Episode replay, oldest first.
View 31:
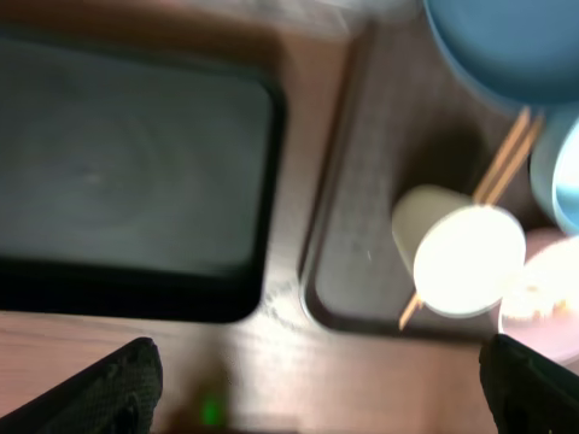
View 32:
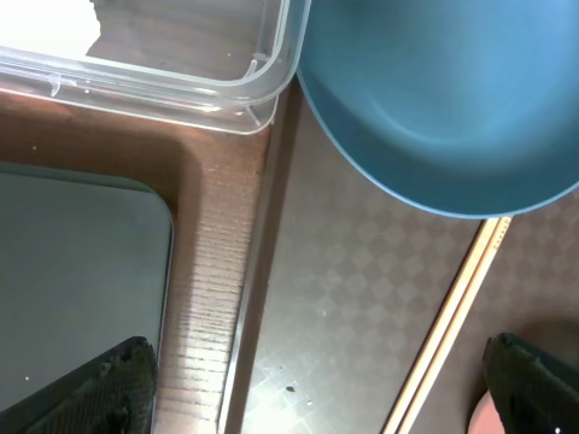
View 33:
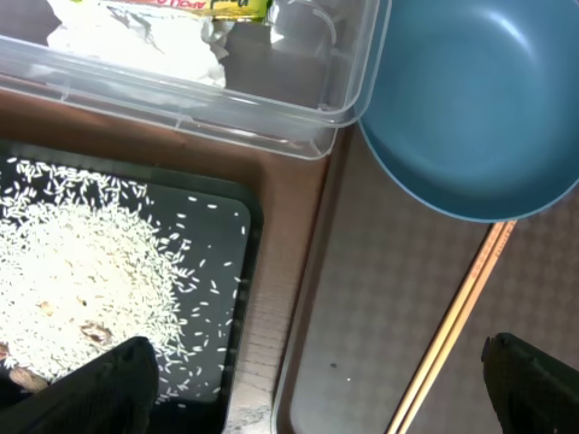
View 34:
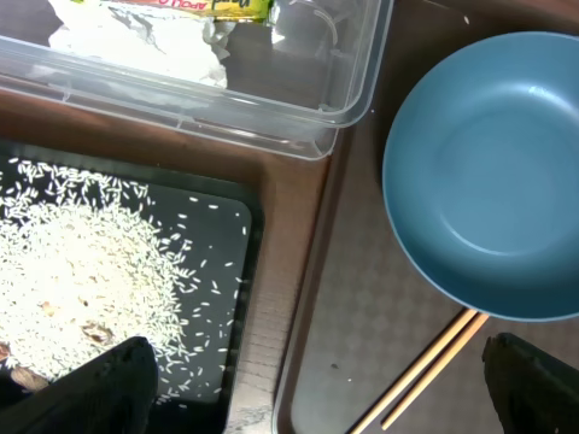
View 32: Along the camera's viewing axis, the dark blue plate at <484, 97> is 24.1 cm out.
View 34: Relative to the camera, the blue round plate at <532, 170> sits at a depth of 30.9 cm.
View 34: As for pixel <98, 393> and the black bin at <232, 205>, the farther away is the black bin at <232, 205>.
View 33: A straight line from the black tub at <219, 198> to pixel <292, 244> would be 6.8 cm long.
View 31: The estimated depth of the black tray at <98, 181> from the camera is 29.7 cm.
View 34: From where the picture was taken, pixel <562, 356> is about 32.1 cm away.
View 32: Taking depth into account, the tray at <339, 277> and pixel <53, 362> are 18.0 cm apart.
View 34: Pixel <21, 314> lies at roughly 30.0 cm from the camera.
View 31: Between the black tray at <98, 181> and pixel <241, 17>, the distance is 15.6 cm.
